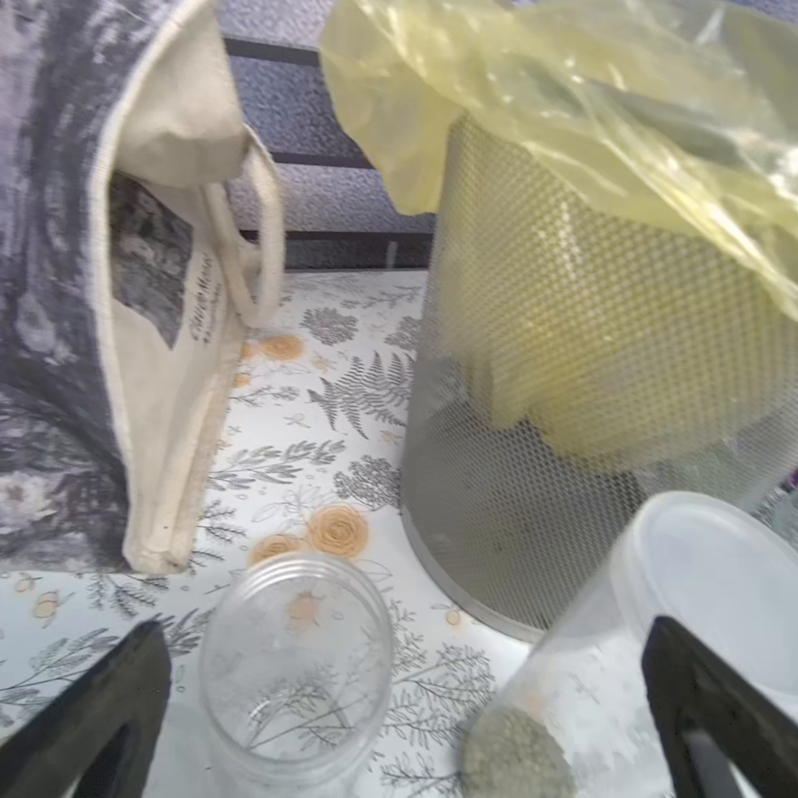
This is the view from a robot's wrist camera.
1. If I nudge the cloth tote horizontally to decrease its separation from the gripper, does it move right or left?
Right
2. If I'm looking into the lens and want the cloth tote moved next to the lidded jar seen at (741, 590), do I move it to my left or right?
Left
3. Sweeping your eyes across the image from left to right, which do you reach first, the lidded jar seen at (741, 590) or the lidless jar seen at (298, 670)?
The lidless jar
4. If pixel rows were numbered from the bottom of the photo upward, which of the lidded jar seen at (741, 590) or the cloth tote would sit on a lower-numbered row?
The lidded jar
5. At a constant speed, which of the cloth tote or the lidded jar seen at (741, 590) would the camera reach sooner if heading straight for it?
The lidded jar
